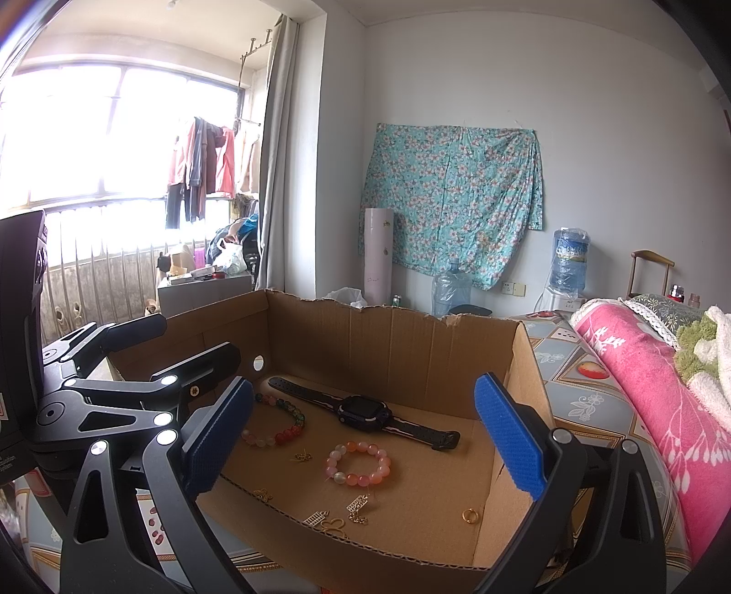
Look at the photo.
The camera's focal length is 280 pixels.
dist the black watch at pixel x=365, y=411 to the patterned tablecloth at pixel x=589, y=393? Tell me briefly.
Somewhere around 326 millimeters.
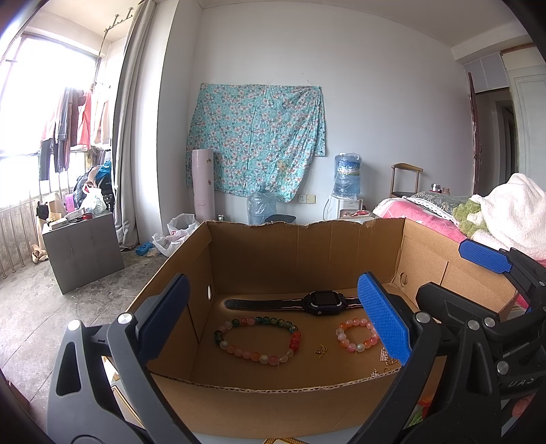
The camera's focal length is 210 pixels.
dist the spot at pixel x=272, y=291 to the black watch at pixel x=322, y=301? Tell me briefly.
Somewhere around 91 millimeters.
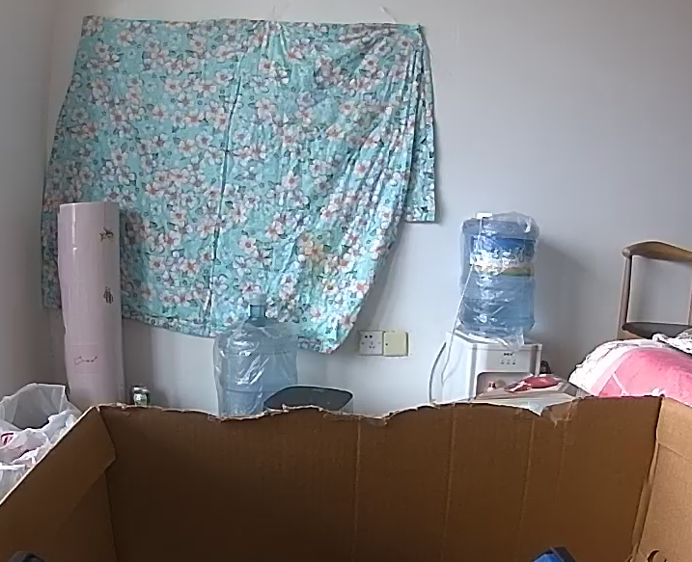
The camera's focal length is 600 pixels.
dist the chair at pixel x=663, y=283 to the open cardboard box at pixel x=366, y=495? Tell me briefly.
Somewhere around 2565 millimeters.
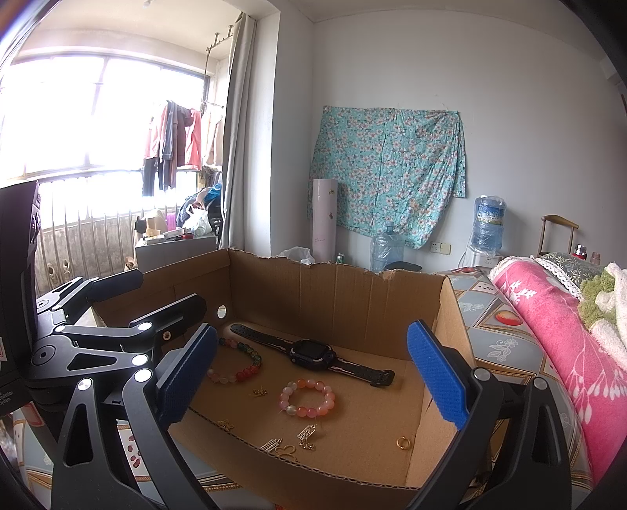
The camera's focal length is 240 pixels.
dist the black watch at pixel x=311, y=353 to the patterned tabletop at pixel x=501, y=337? Tell me briefly.
Somewhere around 324 millimeters.
